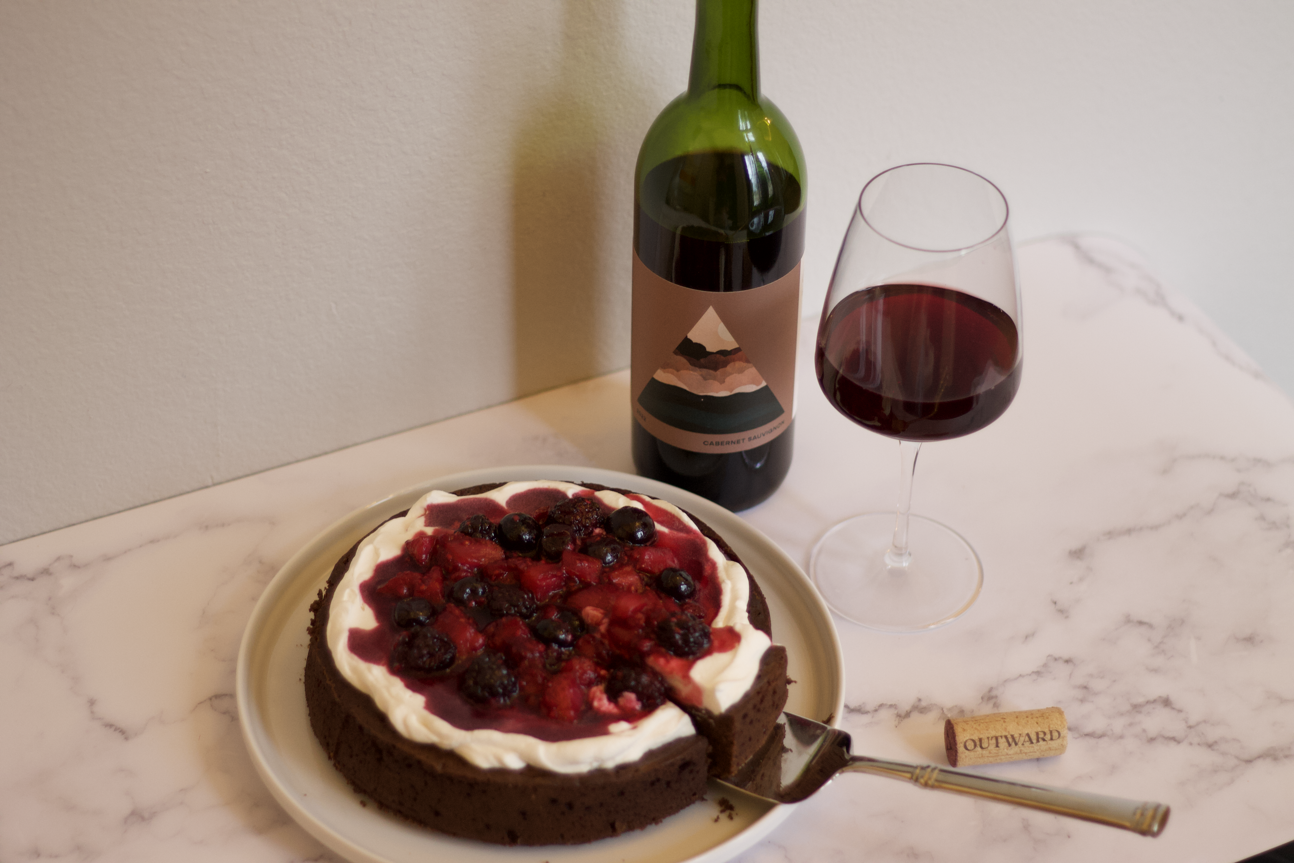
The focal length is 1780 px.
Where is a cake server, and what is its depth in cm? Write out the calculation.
Location: (836, 756)
Opposite edges: (724, 783), (1166, 818)
Size in pixels = √((1166 - 724)² + (818 - 783)²) = 443 px
Real size ≈ 17.7 cm
Distance from the camera = focal length × real size / size in pixels = 1780 × 17.7 / 443 = 71.1 cm
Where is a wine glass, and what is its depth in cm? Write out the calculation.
Location: (915, 377)
Opposite edges: (892, 629), (938, 167)
Size in pixels = √((938 - 892)² + (629 - 167)²) = 464 px
Real size ≈ 19.8 cm
Distance from the camera = focal length × real size / size in pixels = 1780 × 19.8 / 464 = 76.0 cm
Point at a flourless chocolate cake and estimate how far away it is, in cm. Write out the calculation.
Location: (542, 661)
Opposite edges: (306, 665), (783, 661)
Size in pixels = √((783 - 306)² + (665 - 661)²) = 477 px
Real size ≈ 19.4 cm
Distance from the camera = focal length × real size / size in pixels = 1780 × 19.4 / 477 = 72.4 cm
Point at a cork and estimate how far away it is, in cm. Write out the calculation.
Location: (1006, 736)
Opposite edges: (943, 744), (1068, 729)
Size in pixels = √((1068 - 943)² + (744 - 729)²) = 126 px
Real size ≈ 5.3 cm
Distance from the camera = focal length × real size / size in pixels = 1780 × 5.3 / 126 = 74.9 cm
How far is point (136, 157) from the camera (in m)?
0.770
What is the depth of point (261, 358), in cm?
85.6
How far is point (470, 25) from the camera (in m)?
0.806
